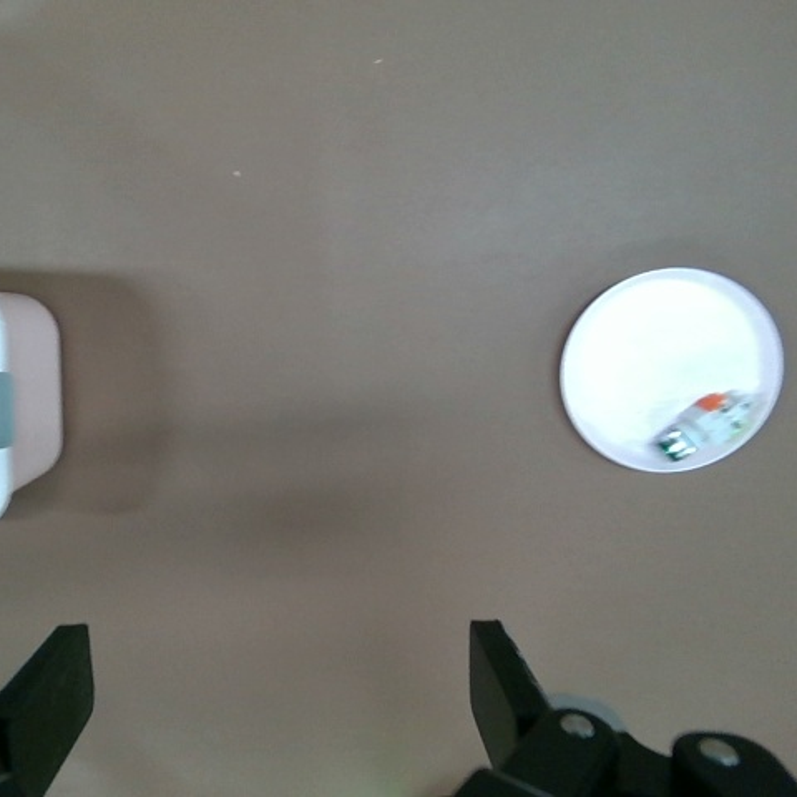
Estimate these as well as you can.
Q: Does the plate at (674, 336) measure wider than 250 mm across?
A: No
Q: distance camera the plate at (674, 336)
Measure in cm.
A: Approx. 57.8 cm
